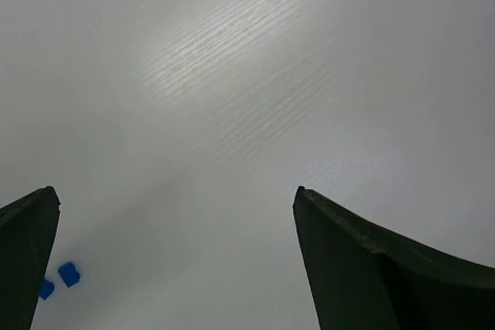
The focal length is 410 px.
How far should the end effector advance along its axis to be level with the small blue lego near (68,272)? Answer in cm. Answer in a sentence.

Only counting the approach direction, the small blue lego near (68,272) is forward of the fingertip plane by 4.6 centimeters.

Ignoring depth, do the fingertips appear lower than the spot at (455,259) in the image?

No.

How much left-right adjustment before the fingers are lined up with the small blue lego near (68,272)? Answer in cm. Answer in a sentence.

In the left-right direction, the small blue lego near (68,272) is displaced from the claw by 8.7 centimeters to the left.

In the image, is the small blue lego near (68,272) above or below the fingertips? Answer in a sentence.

In the image, the small blue lego near (68,272) is below the fingertips.

